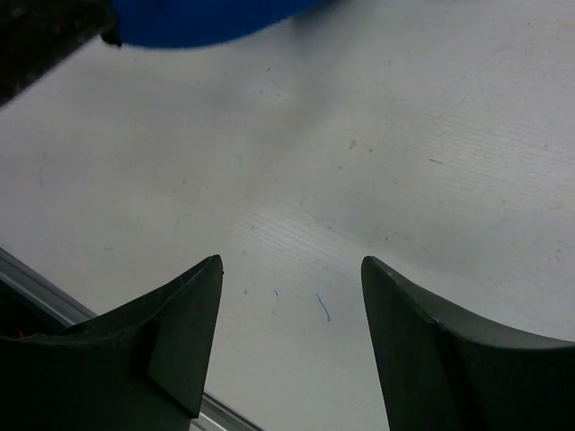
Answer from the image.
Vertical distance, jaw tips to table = 13.8 cm
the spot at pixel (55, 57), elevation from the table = 16.1 cm
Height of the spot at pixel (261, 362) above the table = 0.0 cm
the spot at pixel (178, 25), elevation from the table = 12.2 cm
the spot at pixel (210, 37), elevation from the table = 10.7 cm
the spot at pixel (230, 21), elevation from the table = 10.5 cm
